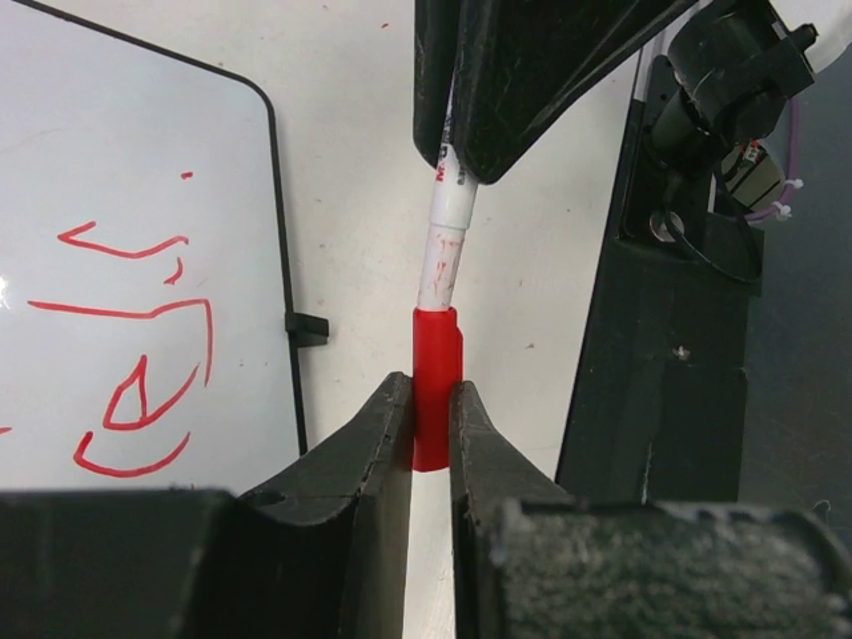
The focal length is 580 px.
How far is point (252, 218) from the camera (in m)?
0.383
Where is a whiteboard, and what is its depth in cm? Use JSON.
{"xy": [92, 353], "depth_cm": 29.3}
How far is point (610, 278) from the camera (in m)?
0.456
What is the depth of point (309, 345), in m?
0.393
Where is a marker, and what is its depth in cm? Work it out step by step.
Pixel: (437, 338)
Edges: (428, 470), (453, 148)
Apparent size = √((453 − 428)² + (470 − 148)²) = 323 px
Actual size ≈ 7.7 cm
Depth = focal length × actual size / apparent size = 580 × 7.7 / 323 = 13.8 cm
